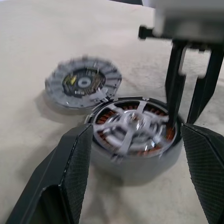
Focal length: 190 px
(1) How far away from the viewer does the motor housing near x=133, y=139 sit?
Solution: About 15.5 cm.
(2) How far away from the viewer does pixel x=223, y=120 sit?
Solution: About 21.3 cm.
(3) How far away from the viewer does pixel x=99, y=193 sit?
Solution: About 14.9 cm.
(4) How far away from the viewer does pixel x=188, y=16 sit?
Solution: About 10.6 cm.
